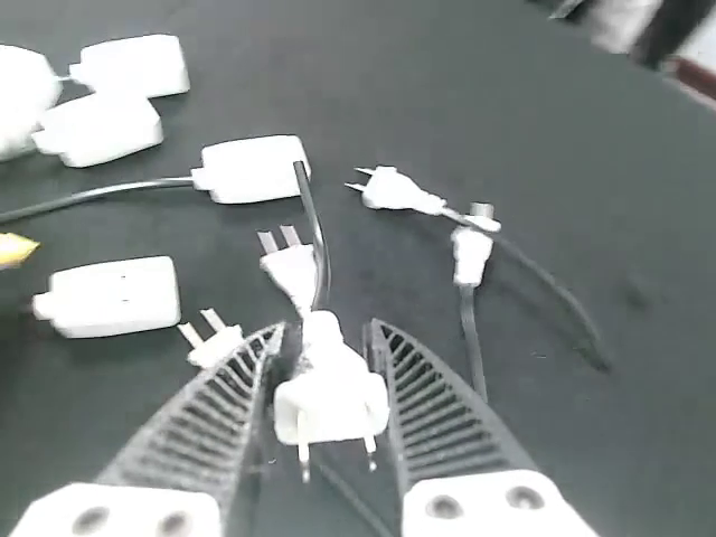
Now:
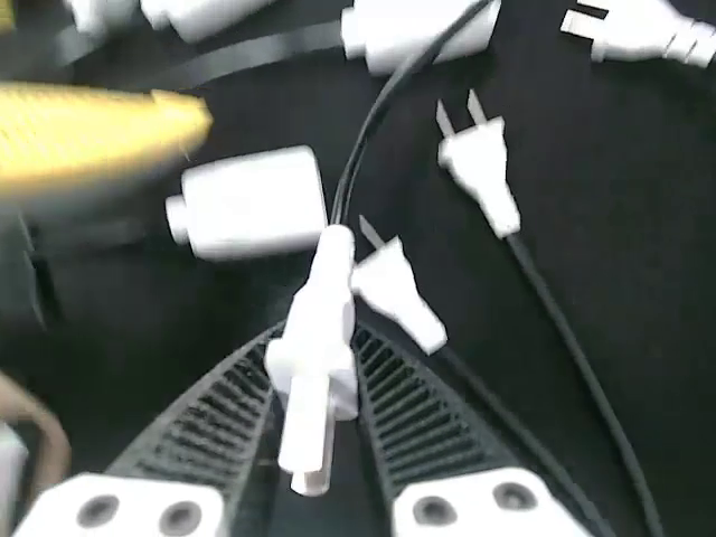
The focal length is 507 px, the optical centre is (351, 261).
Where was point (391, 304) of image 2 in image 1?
hidden
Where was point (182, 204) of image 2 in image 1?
[52, 296]
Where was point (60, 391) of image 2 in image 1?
out of view
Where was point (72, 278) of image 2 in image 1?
out of view
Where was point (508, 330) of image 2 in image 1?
hidden
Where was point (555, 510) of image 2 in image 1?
on the gripper
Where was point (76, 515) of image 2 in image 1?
on the gripper
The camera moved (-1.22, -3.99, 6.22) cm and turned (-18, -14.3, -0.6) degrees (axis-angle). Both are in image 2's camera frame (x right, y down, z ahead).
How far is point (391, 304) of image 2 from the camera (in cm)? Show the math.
Same point in image 1: hidden, so can't triangulate
Depth by eye ~ 18.1 cm
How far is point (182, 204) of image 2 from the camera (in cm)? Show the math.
Same point in image 1: (52, 296)
Lens distortion: small
Without the rotation = (52, 296) rotated by (18, 14.3, 0.6) degrees = (199, 136)
Parallax in y = 136 - 204 = -68 px
Pixels from centre = 136 - 261 = -125 px
Depth = (focal length * move down - pixels from centre * move ahead) / parallax = (507 * (-3.99) - (-125) * 6.22) / (-68) = (-2022.93 - (-777.5)) / (-68) = -1245.43 / (-68) = 18.3 cm
